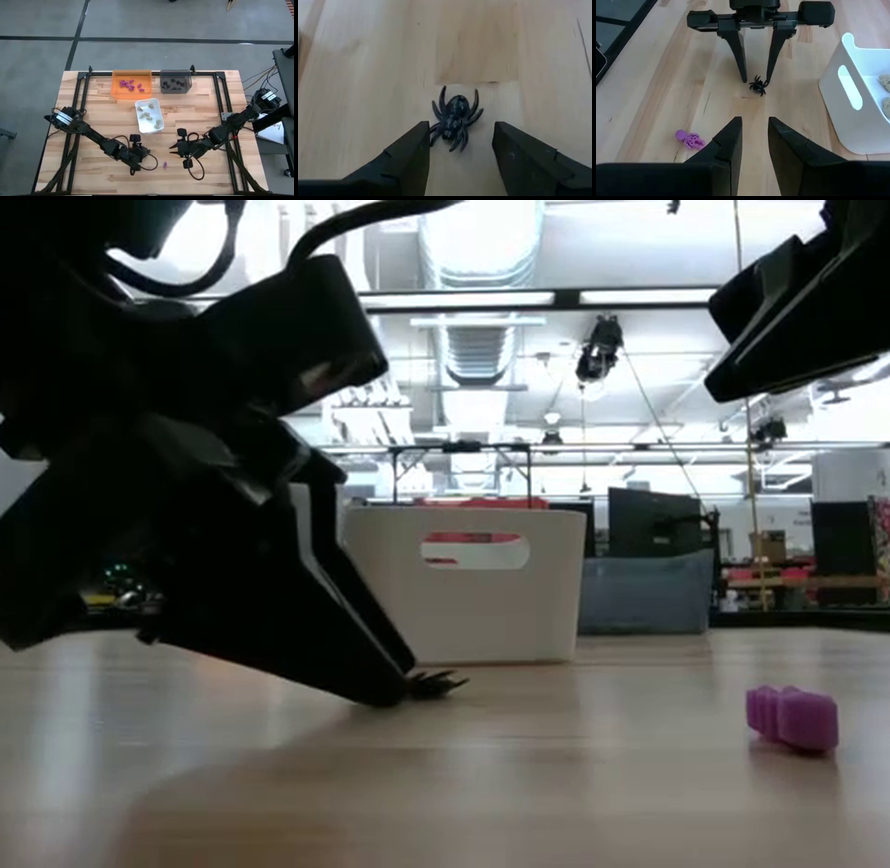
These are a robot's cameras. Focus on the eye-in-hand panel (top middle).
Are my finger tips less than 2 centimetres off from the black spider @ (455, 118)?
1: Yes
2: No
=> 1
